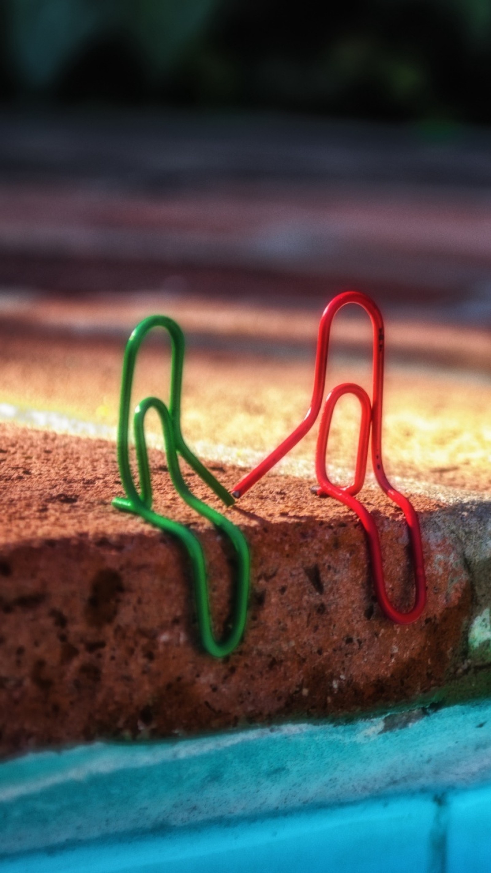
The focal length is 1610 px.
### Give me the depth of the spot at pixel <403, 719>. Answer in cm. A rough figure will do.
14

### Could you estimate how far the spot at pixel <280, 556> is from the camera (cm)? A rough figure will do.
13

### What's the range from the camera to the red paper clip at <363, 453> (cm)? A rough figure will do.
14

